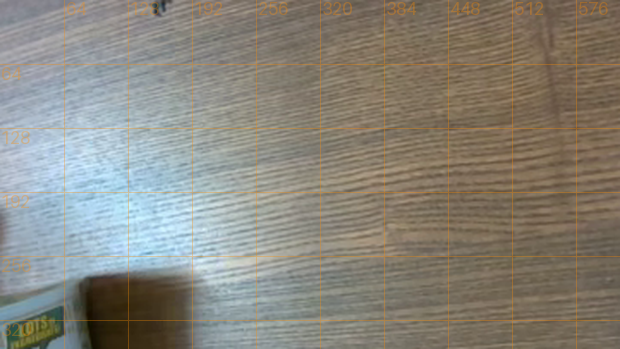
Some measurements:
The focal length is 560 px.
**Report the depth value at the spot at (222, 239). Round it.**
roughly 26 cm

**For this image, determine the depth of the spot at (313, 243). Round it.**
roughly 25 cm

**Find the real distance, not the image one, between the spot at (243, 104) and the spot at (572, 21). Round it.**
roughly 15 cm

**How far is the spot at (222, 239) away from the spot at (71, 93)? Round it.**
roughly 11 cm

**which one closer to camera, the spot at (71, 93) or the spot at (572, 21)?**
the spot at (572, 21)

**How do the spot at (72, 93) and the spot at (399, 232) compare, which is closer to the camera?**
the spot at (399, 232)

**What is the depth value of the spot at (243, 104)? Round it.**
roughly 26 cm

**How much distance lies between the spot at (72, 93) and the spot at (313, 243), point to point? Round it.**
roughly 15 cm

